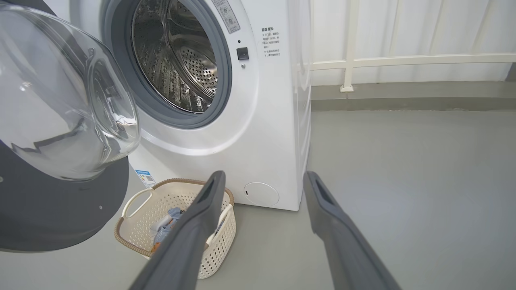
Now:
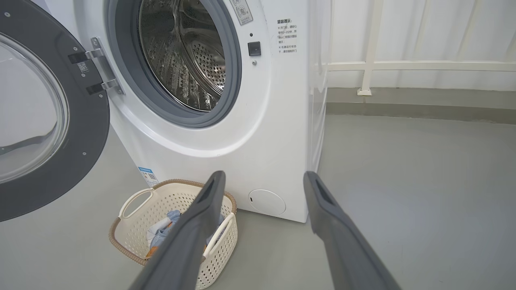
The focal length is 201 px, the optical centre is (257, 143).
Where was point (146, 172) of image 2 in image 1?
[143, 174]
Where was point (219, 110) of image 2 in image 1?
[212, 110]
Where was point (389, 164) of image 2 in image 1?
[372, 153]
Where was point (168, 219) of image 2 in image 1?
[169, 216]
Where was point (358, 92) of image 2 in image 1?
[341, 88]
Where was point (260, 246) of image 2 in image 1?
[257, 235]
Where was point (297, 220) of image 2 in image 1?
[290, 209]
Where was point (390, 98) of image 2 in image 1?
[371, 93]
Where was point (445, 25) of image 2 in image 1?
[417, 22]
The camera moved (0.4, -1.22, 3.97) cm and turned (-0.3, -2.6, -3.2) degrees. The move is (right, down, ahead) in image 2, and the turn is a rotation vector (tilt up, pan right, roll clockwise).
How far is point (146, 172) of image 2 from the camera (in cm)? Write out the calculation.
Match in image 1: (143, 174)
Lens distortion: small
Corrected for the turn = (143, 174) rotated by (0.3, 2.6, 3.2) degrees = (153, 166)
Parallax in x = 153 - 146 = 7 px, too small to triangulate
Estimated depth ≈ 67.9 cm
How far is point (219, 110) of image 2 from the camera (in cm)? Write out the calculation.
Match in image 1: (212, 110)
Lens distortion: small
Corrected for the turn = (212, 110) rotated by (0.3, 2.6, 3.2) degrees = (223, 107)
Parallax in x = 223 - 219 = 4 px, too small to triangulate
Estimated depth ≈ 42.9 cm
